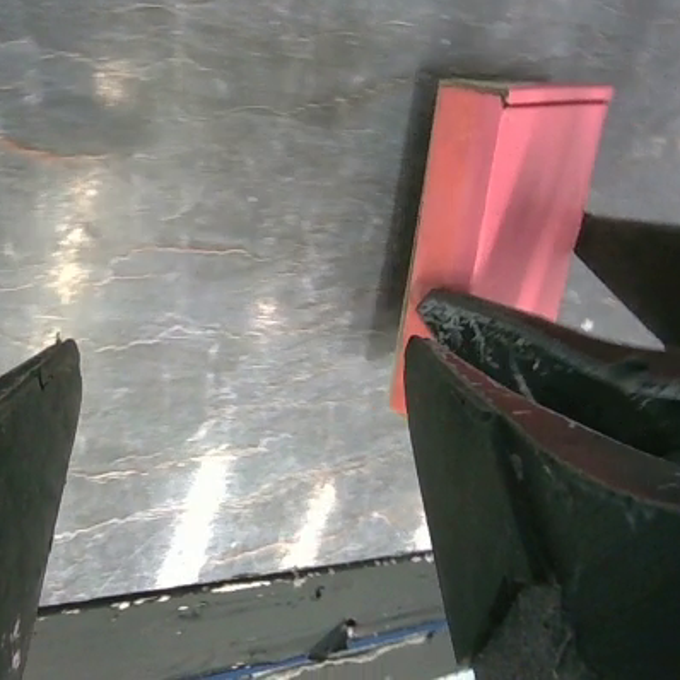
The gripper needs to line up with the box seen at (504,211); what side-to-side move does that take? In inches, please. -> 3.6 in right
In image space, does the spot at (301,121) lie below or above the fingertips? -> above
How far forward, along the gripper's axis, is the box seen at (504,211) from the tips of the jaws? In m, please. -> approximately 0.084 m
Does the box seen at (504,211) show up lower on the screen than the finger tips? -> no
